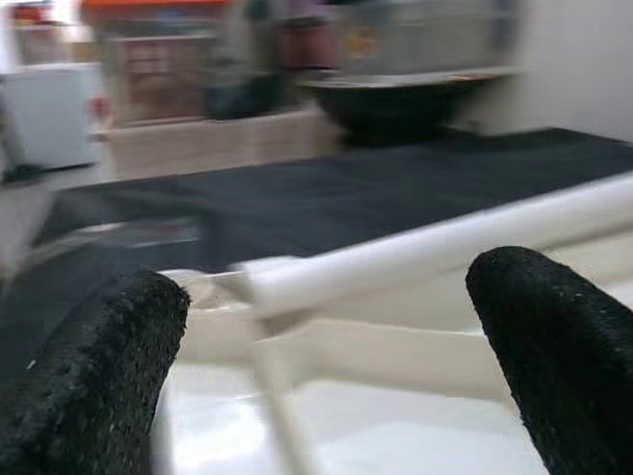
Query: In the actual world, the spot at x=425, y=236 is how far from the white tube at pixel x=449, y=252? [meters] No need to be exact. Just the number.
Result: 0.02
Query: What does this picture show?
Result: Two dark, textured gripper fingers reach over white, tray-like compartments with a rounded white edge, with a black surface, a dark bowl-shaped object and blurry clutter behind.
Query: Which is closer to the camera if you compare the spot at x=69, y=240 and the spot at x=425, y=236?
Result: spot at x=425, y=236
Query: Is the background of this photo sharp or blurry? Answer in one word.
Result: Blurry
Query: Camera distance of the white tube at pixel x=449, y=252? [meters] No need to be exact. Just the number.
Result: 0.31
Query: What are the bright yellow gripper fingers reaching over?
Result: The gripper fingers are black, not yellow, and they are over a white tray-like object.
